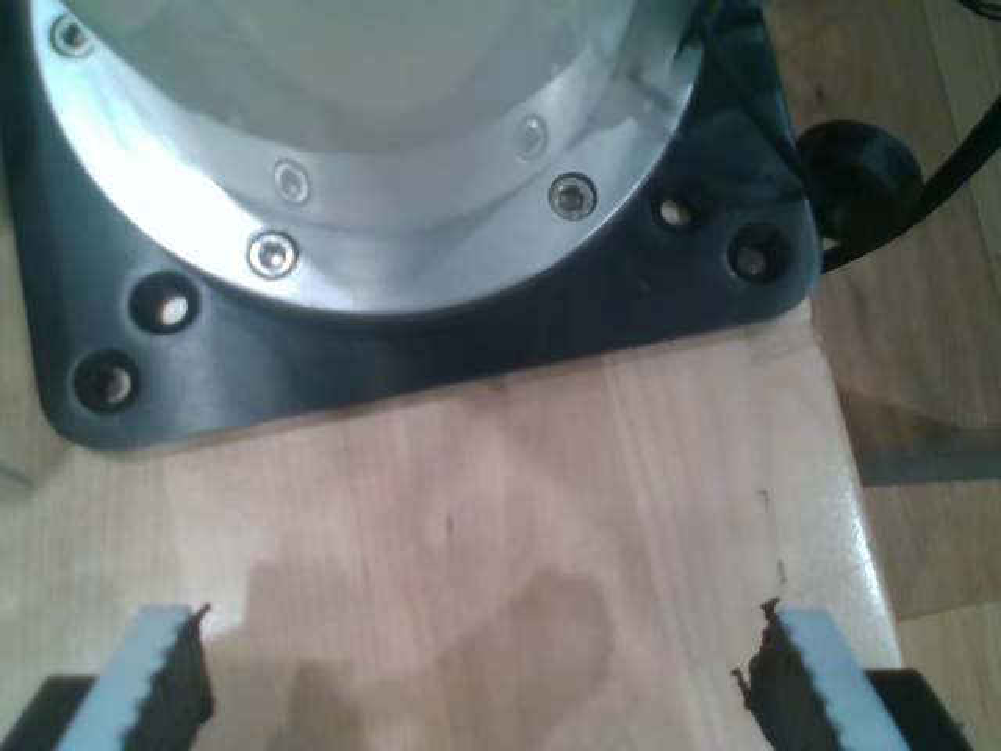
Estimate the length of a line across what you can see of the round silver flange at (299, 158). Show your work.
Physical size ≈ 10.2 cm
Opposite edges: (78, 158), (660, 158)
Apparent size = 660 − 78 = 582 px
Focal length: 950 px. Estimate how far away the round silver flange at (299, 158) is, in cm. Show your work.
Distance = focal length × physical size / apparent size = 950 × 10.2 / 582 = 16.6 cm
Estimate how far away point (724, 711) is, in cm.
17.6
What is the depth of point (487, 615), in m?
0.176
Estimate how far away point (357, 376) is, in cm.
17.7
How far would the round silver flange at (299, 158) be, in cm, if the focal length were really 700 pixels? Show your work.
Distance = focal length × physical size / apparent size = 700 × 10.2 / 582 = 12.3 cm
